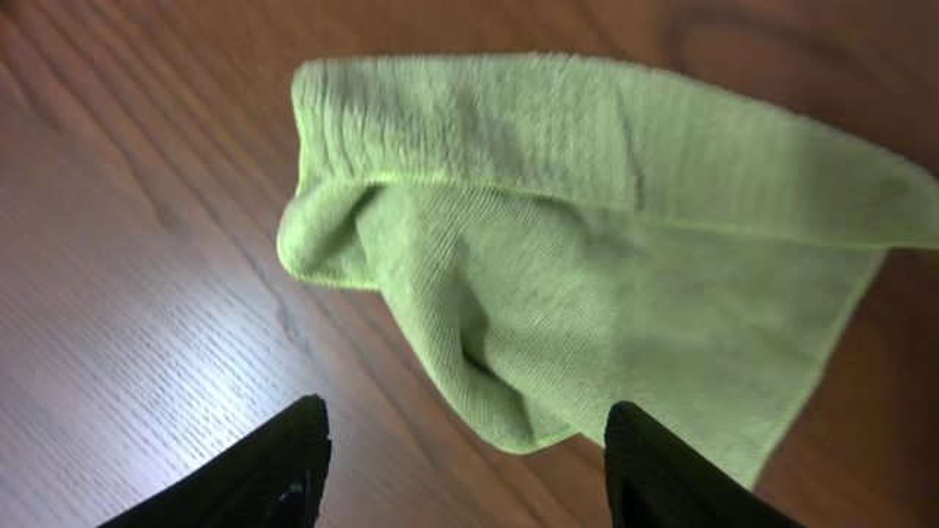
- If we only count the gripper's forward direction, how far is the cloth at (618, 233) from the fingertips in centimetres? Answer in a sentence.
- The approach depth from the fingertips to the cloth is about 14.0 centimetres.
- Camera view: the cloth left or right of the gripper? Answer in a sentence.
- To grasp the cloth, the jaws have to slide right.
